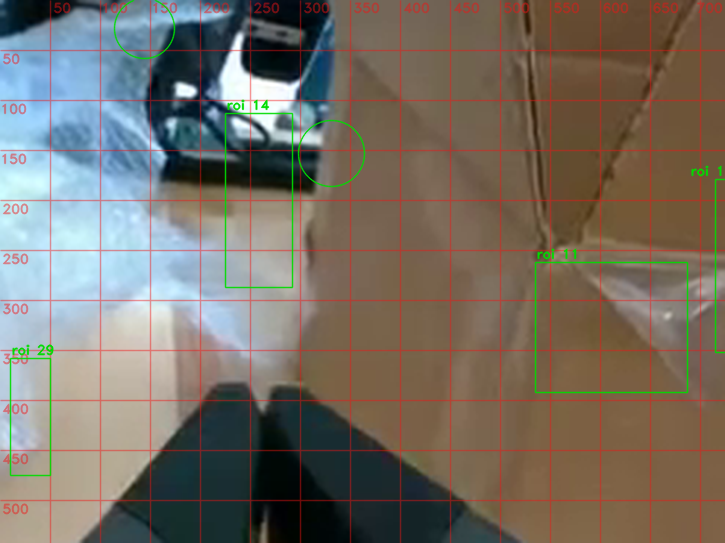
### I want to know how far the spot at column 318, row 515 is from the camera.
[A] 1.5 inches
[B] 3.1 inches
B

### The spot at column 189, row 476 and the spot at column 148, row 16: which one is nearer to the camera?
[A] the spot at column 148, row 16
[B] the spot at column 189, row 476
B

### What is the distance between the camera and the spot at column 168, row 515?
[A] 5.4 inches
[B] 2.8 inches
B

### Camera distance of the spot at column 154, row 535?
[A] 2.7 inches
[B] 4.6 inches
A

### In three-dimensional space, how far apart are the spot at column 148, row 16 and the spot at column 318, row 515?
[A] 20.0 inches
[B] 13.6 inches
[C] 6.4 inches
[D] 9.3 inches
A

